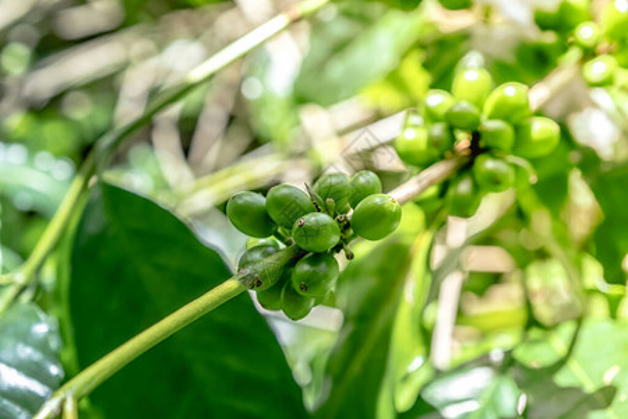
Seen from the camera, of the green leaf @ 355,52 and the cluster of green coffee berries @ 311,232 the further one is the green leaf.
The real width of the green coffee cherry @ 250,214 is roughly 1.1 cm.
The length of the cluster of green coffee berries @ 311,232 is about 4.4 cm.
The green coffee cherry @ 250,214 appears at a camera distance of 27.6 cm.
